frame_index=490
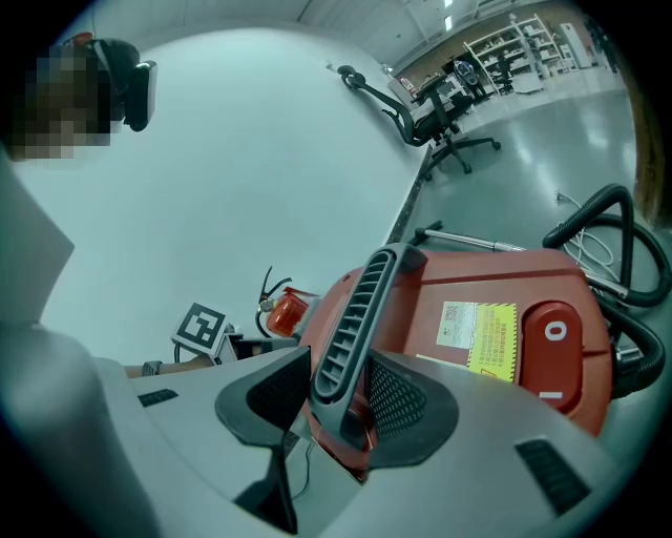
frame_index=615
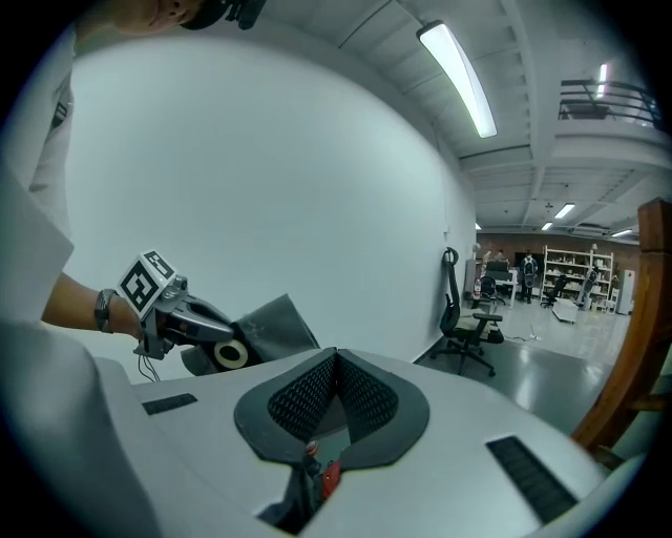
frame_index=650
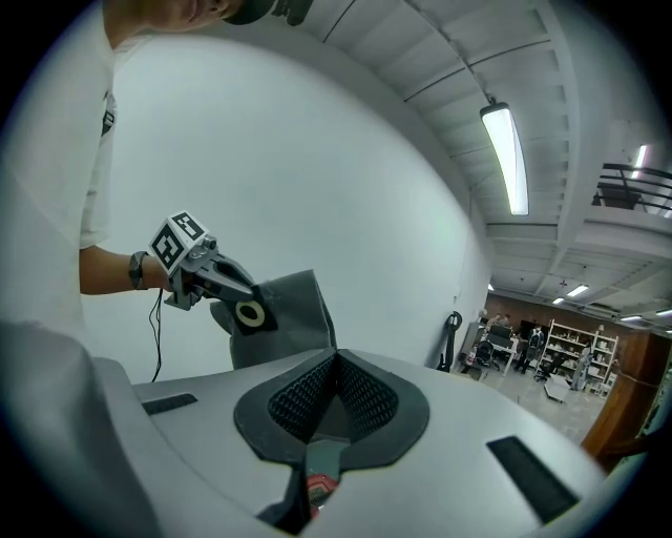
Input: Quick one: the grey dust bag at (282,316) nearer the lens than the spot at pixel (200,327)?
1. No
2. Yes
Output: 2.
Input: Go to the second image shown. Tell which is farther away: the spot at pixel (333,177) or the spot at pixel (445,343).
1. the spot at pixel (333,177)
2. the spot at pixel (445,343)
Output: 2.
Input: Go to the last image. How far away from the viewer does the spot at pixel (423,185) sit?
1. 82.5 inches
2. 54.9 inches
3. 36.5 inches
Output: 3.
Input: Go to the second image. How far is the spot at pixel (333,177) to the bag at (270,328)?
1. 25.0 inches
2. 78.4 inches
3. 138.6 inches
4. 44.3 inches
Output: 1.
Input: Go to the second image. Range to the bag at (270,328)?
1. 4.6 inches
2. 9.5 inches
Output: 2.
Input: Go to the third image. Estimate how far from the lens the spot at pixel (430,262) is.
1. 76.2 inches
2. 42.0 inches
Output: 2.
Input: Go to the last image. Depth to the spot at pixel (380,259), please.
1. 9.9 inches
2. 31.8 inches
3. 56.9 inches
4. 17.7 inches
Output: 2.
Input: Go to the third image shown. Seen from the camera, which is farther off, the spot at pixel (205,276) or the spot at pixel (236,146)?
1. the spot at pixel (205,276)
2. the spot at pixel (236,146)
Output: 2.
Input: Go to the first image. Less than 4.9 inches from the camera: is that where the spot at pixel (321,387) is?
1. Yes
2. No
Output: 1.
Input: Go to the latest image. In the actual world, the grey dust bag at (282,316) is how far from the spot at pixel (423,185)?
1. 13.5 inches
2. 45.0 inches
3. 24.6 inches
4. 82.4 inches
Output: 2.
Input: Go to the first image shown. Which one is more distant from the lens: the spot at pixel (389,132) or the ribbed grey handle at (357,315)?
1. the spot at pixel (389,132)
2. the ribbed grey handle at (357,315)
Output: 1.
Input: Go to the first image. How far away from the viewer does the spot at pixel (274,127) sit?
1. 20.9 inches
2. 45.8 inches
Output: 1.
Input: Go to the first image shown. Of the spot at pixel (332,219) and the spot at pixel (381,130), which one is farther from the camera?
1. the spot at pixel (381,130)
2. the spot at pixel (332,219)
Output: 1.
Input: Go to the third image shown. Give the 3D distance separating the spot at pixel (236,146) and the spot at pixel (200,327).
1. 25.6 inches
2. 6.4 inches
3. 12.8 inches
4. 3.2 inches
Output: 1.
